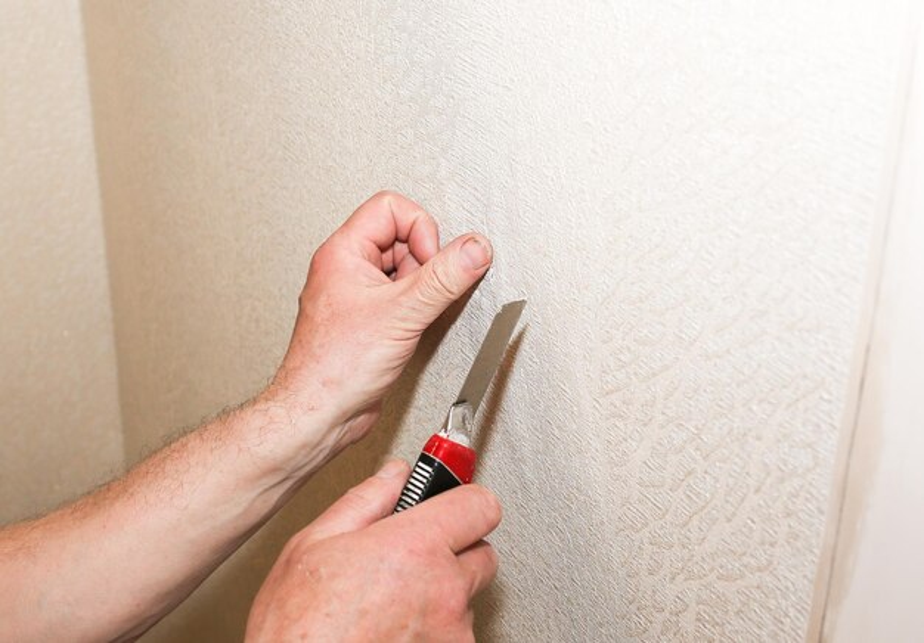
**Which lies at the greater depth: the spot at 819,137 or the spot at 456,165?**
The spot at 456,165

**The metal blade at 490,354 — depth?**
79.3 centimeters

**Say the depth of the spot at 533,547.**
85.8 centimeters

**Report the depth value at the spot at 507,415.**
84.7 centimeters

